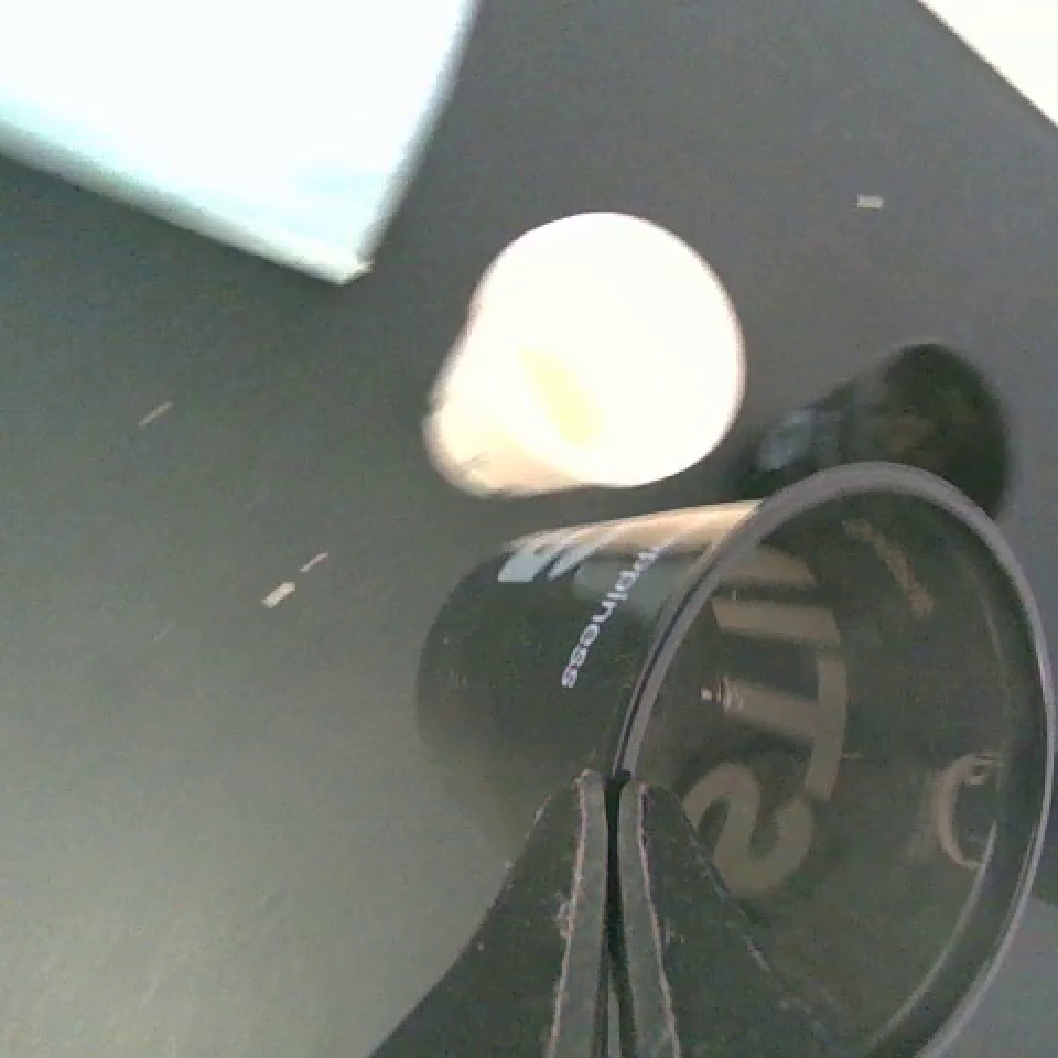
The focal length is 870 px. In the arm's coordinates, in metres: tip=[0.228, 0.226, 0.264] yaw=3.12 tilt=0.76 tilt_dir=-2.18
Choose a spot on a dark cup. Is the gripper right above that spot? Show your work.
Dark cup: at (812, 660)
Going straight down, the gripper lands at: (502, 792)
Offset right in the picture ≈ 0.067 m
Offset up in the picture ≈ 0.019 m
Picture right, in the arm's axes = (cos(yaw), sin(yaw)) = (cos(3.12), sin(3.12)) = (-1.000, 0.022)
Picture up, in the arm's axes = (-sin(yaw), cos(yaw)) = (-0.022, -1.000)
Move = offset right × picture right + offset up × picture up = 0.067 × (-1.000, 0.022) + 0.019 × (-0.022, -1.000) = (-0.067, -0.018) m
Goal = tip + move = (0.228, 0.226) + (-0.067, -0.018) = (0.161, 0.208) m
Length of the move = √((-0.067)² + (-0.018)²) = 0.069 m
Lined up (within 0.02 m)? 0.069 ≥ 0.02, so no
